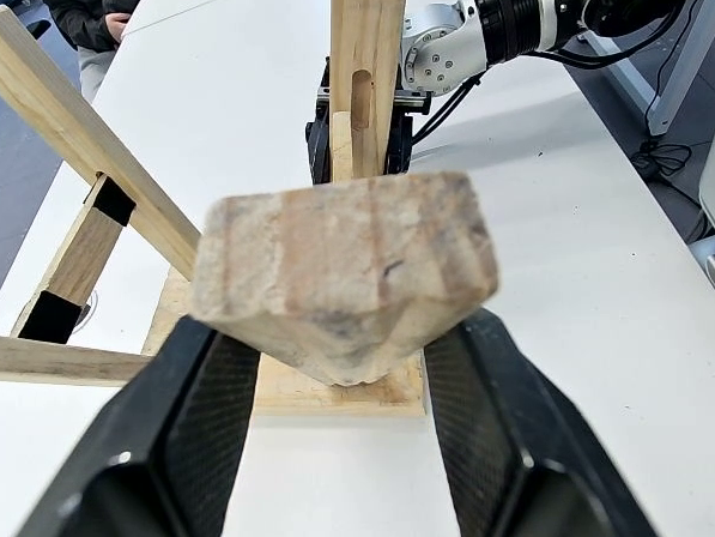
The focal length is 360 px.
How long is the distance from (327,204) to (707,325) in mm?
294

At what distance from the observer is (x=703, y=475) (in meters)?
0.197

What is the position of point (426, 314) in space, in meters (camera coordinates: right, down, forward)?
(0.012, 0.008, 0.063)

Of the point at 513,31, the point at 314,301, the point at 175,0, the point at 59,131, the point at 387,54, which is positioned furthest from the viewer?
the point at 175,0

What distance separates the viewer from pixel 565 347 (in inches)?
9.83

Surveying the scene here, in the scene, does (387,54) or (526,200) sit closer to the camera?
(387,54)

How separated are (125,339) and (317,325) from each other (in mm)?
353

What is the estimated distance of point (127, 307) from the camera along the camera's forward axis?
358mm

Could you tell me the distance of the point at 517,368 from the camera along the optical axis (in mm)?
65

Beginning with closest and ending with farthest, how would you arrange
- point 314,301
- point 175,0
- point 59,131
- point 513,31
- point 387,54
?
1. point 314,301
2. point 59,131
3. point 387,54
4. point 513,31
5. point 175,0

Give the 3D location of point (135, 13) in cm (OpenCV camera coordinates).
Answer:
(-49.9, -57.3, 82.1)

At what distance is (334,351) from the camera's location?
0.247 feet

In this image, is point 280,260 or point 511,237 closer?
point 280,260

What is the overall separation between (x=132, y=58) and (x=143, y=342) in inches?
24.78

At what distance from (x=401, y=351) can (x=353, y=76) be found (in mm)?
198

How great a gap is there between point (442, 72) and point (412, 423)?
284 millimetres

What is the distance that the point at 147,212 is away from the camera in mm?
207

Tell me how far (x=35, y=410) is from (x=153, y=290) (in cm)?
14.3

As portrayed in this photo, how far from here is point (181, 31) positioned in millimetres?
700

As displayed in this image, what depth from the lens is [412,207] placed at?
0.062m

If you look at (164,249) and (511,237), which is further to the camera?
(511,237)

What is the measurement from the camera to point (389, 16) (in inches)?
7.93

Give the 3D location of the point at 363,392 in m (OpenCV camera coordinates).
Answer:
(0.004, 0.086, 0.248)
